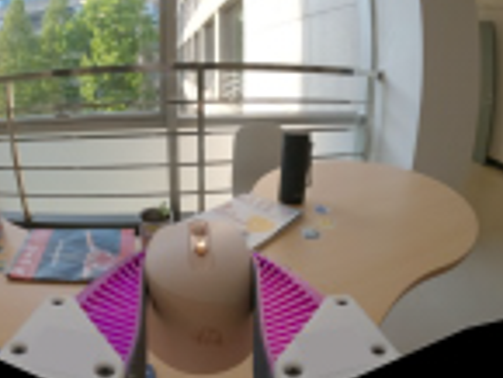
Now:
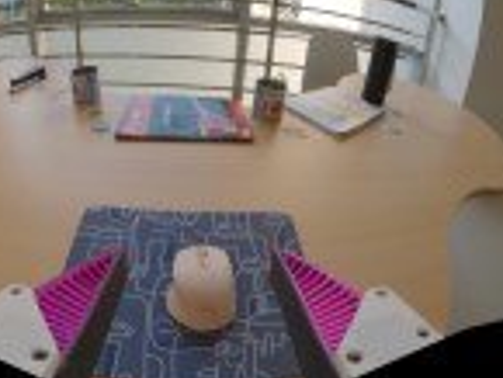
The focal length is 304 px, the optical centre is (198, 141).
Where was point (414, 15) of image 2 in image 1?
[351, 81]
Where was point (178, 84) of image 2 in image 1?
[115, 194]
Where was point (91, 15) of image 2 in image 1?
[25, 127]
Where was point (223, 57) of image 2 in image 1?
[155, 162]
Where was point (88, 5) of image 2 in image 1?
[21, 116]
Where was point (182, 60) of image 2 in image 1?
[115, 169]
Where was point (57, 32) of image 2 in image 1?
out of view
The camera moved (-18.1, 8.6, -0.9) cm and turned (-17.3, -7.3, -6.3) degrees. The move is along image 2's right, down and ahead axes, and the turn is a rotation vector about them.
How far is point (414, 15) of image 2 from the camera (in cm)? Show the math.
Same point in image 1: (351, 81)
Lens distortion: too large to triangulate
Depth ≈ 185.6 cm
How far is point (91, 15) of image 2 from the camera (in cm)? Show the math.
Same point in image 1: (25, 127)
Lens distortion: too large to triangulate
Depth ≈ 196.2 cm
